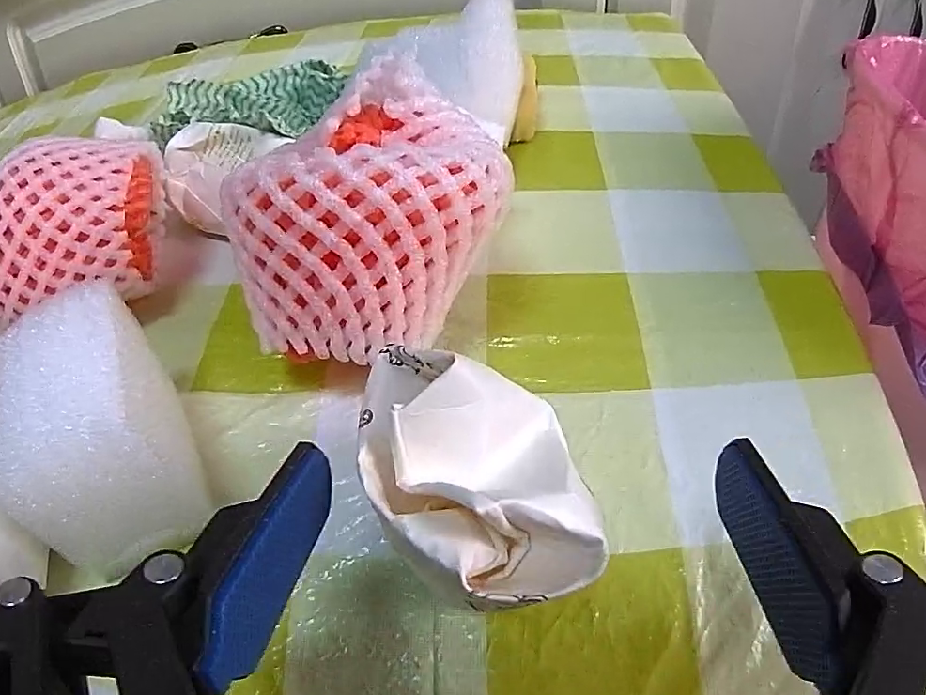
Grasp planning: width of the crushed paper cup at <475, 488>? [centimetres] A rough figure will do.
Around 4 cm across.
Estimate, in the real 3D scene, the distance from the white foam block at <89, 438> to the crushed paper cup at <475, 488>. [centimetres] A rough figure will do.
Around 10 cm, point to point.
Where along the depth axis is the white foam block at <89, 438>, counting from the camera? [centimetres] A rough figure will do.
About 11 cm.
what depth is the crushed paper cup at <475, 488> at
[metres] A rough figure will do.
It's roughly 0.10 m from the lens.
